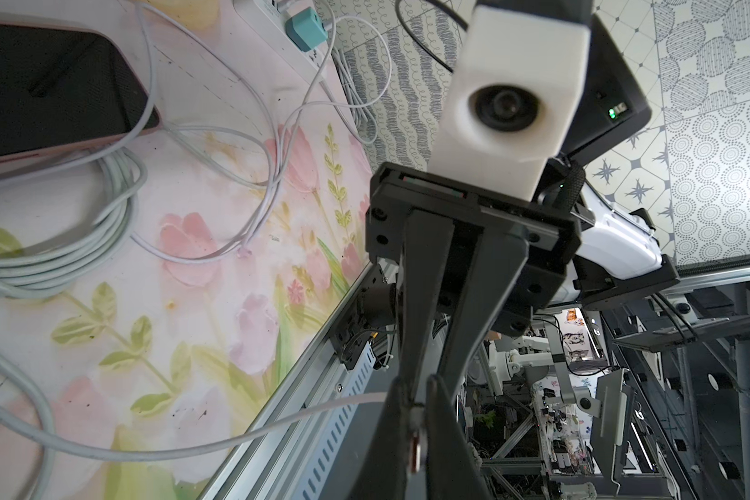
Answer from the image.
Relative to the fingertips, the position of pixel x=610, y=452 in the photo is lower.
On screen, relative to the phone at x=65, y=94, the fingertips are lower.
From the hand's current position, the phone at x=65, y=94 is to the left.
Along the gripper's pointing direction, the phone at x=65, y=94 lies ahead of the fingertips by 15.6 centimeters.
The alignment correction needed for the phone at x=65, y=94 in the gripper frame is 23.5 centimeters to the left and 6.5 centimeters up.
